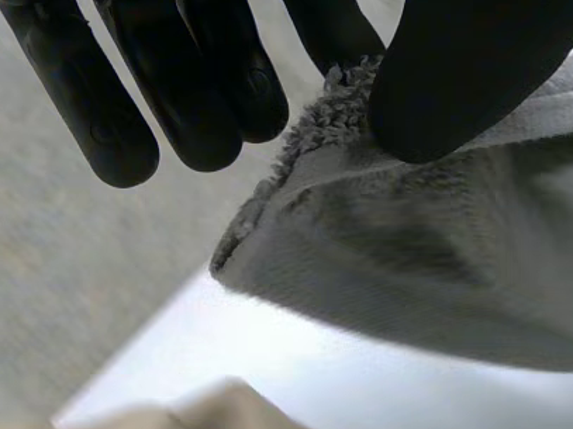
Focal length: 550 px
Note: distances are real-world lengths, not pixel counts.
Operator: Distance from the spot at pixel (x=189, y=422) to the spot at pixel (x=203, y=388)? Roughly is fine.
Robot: 20 cm
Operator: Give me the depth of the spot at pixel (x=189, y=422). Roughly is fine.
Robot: 25 cm
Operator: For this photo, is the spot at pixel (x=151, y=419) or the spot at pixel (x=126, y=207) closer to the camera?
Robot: The spot at pixel (x=151, y=419)
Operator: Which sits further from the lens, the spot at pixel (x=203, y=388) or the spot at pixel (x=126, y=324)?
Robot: The spot at pixel (x=126, y=324)
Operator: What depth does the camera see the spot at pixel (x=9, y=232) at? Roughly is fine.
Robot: 56 cm
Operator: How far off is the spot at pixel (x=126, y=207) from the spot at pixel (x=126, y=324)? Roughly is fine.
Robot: 13 cm
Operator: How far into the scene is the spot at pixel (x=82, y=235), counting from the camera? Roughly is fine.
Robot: 59 cm
